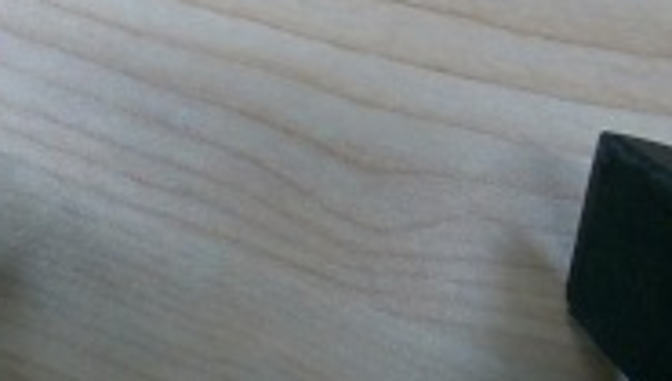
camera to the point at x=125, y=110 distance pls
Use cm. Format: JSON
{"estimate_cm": 11.2}

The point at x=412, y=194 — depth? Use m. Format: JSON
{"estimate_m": 0.114}

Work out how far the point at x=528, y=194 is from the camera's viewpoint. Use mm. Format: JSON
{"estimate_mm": 117}

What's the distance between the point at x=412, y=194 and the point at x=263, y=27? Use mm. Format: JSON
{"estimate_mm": 35}

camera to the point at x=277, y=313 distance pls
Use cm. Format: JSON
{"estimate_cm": 10.4}

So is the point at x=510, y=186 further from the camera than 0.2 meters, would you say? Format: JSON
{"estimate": false}

